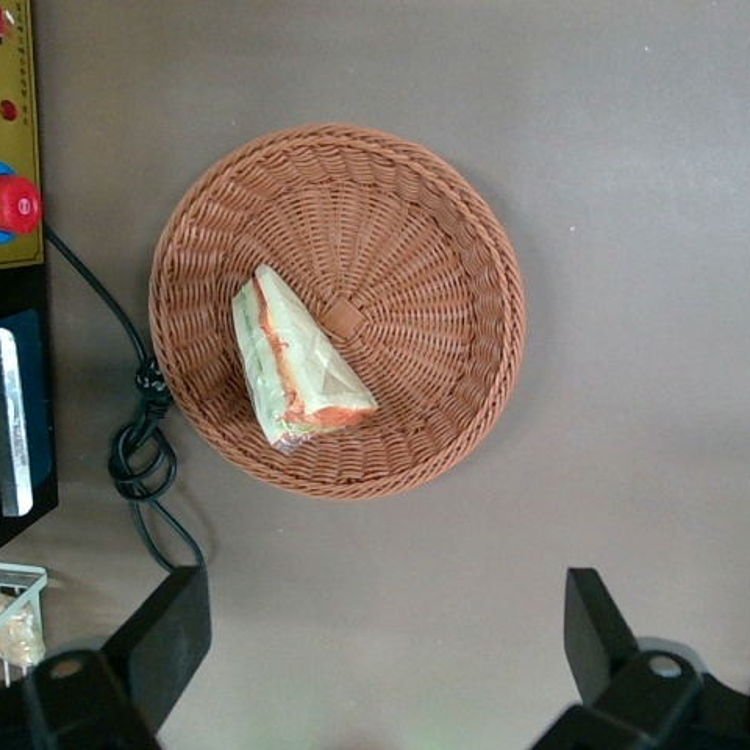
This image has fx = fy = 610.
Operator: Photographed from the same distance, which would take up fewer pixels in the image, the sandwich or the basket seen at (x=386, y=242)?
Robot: the sandwich
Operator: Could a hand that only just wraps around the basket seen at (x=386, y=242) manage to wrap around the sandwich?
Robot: yes
